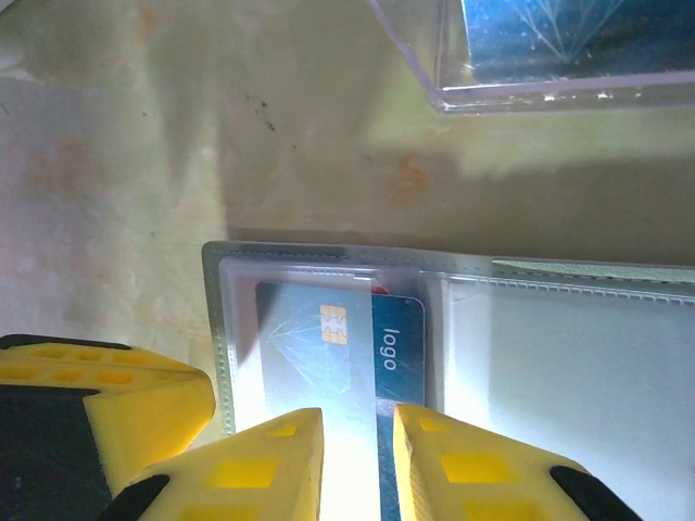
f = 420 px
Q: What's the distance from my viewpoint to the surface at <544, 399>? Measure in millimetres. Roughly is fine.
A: It's 95 millimetres away.
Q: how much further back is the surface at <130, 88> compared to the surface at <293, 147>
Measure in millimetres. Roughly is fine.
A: My estimate is 37 millimetres.
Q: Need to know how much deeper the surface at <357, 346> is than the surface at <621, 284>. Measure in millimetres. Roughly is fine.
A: I'd say 32 millimetres.
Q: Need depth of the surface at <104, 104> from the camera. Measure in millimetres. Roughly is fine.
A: Roughly 177 millimetres from the viewpoint.
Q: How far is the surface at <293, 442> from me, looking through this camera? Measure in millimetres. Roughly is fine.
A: Estimated at 74 millimetres.
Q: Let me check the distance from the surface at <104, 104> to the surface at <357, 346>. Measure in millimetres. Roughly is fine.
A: Best guess: 152 millimetres.
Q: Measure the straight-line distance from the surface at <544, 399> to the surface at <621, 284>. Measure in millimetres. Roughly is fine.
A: They're about 31 millimetres apart.
